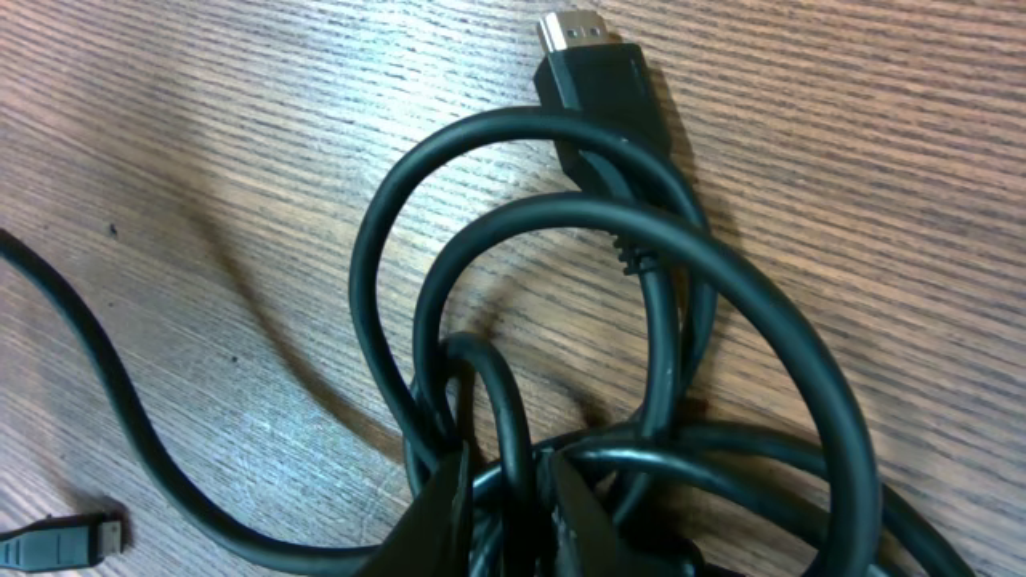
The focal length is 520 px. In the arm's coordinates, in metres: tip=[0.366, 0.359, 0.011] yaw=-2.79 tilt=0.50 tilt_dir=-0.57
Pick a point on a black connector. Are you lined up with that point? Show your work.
Black connector: pixel (61, 544)
Going straight down, the gripper lands at: (514, 468)
Gap right in the image ≈ -0.146 m
Gap up in the image ≈ -0.047 m
Image right, in the arm's axes = (cos(yaw), sin(yaw)) = (cos(-2.79), sin(-2.79)) = (-0.939, -0.344)
Image up, in the arm's axes = (-sin(yaw), cos(yaw)) = (0.344, -0.939)
Move = gap right × image right + gap up × image up = -0.146 × (-0.939, -0.344) + (-0.047) × (0.344, -0.939) = (0.121, 0.094) m
Goal = tip + move = (0.366, 0.359) + (0.121, 0.094) = (0.487, 0.453) m
Distance to move = √(0.121² + 0.094²) = 0.153 m
Lined up (within 0.02 m)? 0.153 ≥ 0.02, so no
